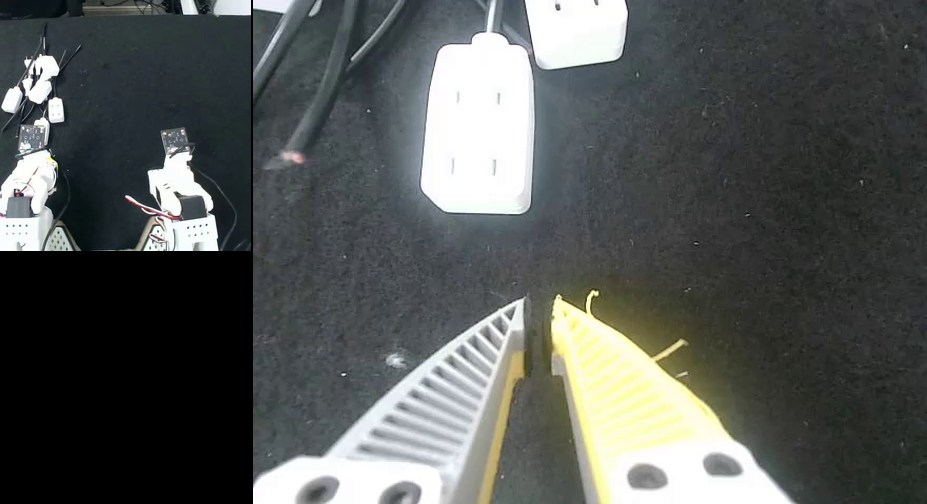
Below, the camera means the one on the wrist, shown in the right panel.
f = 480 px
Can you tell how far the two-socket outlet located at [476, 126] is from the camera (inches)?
approximately 5.5 in
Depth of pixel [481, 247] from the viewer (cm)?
approximately 15.0 cm
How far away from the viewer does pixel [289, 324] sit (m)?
approximately 0.145 m
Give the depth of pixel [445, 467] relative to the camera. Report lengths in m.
approximately 0.077 m
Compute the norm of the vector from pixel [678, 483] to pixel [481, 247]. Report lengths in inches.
approximately 3.8 in
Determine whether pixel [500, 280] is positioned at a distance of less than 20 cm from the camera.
yes
